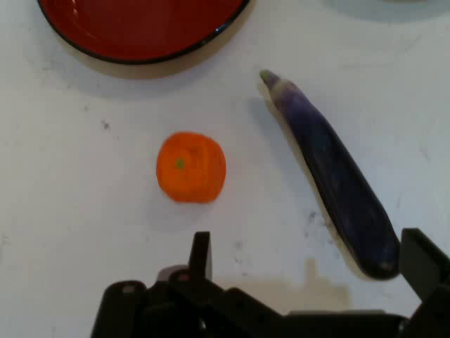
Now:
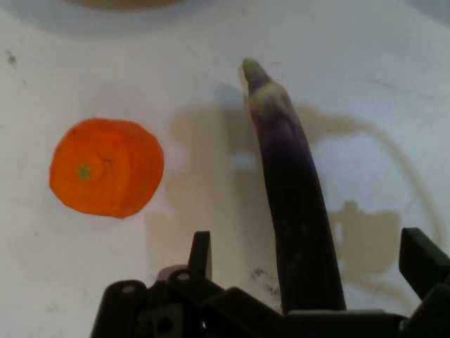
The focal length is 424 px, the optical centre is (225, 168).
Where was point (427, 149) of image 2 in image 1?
[396, 98]
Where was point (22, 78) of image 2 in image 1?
[116, 135]
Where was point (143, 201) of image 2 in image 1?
[219, 183]
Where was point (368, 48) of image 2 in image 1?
[336, 51]
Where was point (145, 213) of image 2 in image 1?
[220, 198]
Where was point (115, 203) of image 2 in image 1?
[205, 177]
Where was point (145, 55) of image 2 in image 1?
[195, 97]
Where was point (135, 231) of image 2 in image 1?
[216, 213]
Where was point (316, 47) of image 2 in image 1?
[304, 60]
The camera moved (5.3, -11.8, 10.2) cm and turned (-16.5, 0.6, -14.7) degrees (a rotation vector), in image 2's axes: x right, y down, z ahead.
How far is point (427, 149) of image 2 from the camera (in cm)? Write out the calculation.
In image 1: (396, 98)
Lens distortion: small
Without the rotation = (396, 98) rotated by (16.5, -0.6, 14.7) degrees = (433, 16)
Parallax in y = 16 - 149 = -133 px
Pixels from centre = 16 - 168 = -152 px
Depth = (focal length * move down - pixels from centre * move ahead) / parallax = (424 * (-11.8) - (-152) * 10.2) / (-133) = (-5003.2 - (-1550.4)) / (-133) = -3452.8 / (-133) = 26.0 cm
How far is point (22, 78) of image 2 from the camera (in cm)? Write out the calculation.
In image 1: (116, 135)
Lens distortion: small
Without the rotation = (116, 135) rotated by (16.5, -0.6, 14.7) degrees = (132, -24)
Parallax in x = 132 - 22 = 110 px
Pixels from centre = 132 - 225 = -93 px
Depth = (focal length * move right - pixels from centre * move ahead) / parallax = (424 * 5.3 - (-93) * 10.2) / 110 = (2247.2 - (-948.6)) / 110 = 3195.8 / 110 = 29.1 cm
